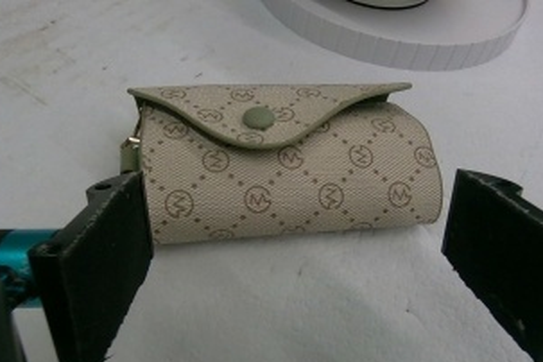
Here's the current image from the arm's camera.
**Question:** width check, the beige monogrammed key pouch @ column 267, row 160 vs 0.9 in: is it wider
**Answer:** Yes

